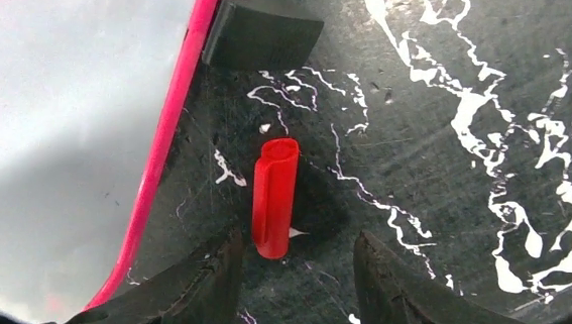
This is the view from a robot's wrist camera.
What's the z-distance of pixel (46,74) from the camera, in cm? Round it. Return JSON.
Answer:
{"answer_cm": 7}
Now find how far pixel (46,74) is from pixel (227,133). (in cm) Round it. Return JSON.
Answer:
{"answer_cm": 7}
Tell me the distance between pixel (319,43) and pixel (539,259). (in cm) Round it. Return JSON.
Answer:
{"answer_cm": 13}
